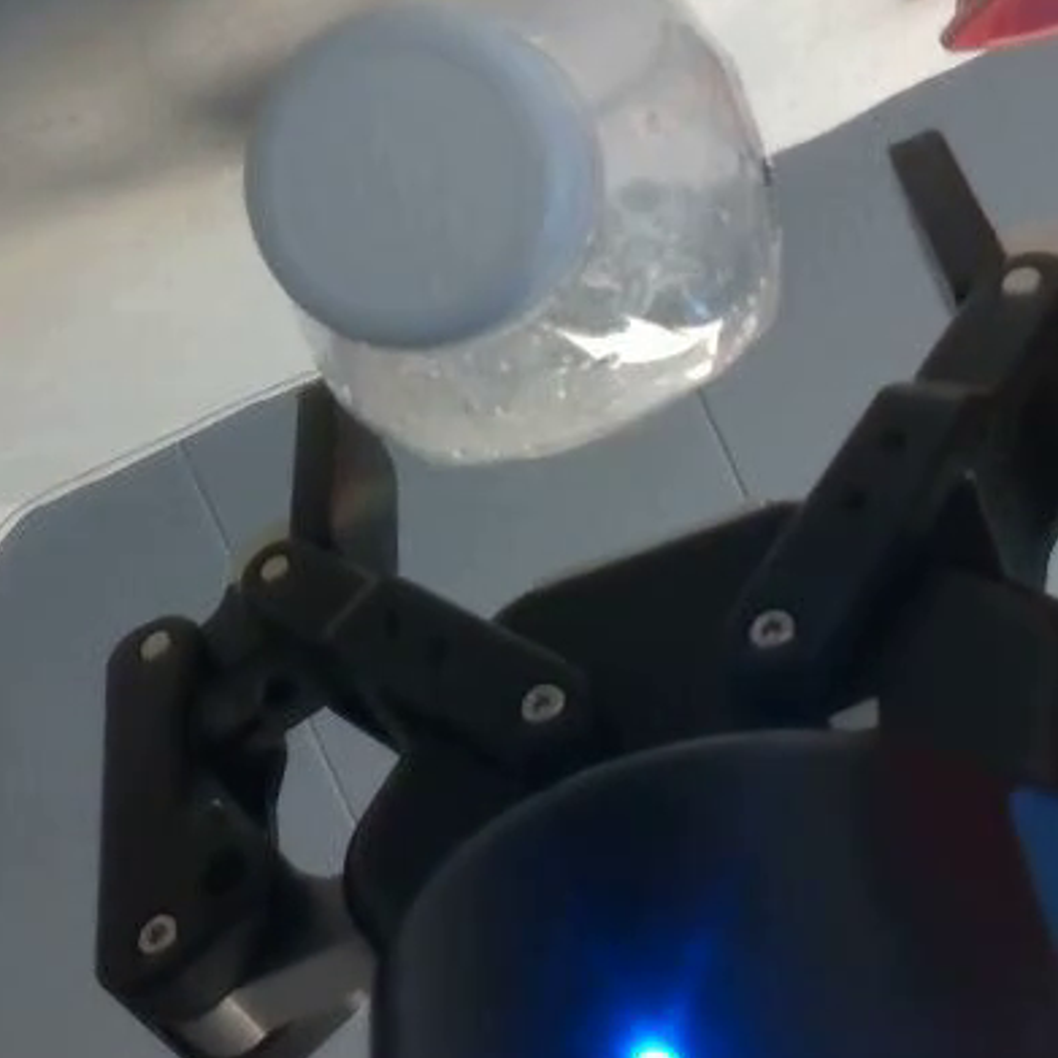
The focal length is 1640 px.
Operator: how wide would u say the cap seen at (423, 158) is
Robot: I'd say 1.3 in.
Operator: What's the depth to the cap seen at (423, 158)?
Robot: Its depth is about 5.9 in.
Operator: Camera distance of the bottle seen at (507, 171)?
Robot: Around 5.9 in.
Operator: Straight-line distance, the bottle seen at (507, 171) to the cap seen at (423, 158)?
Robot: It's about 0.3 in.
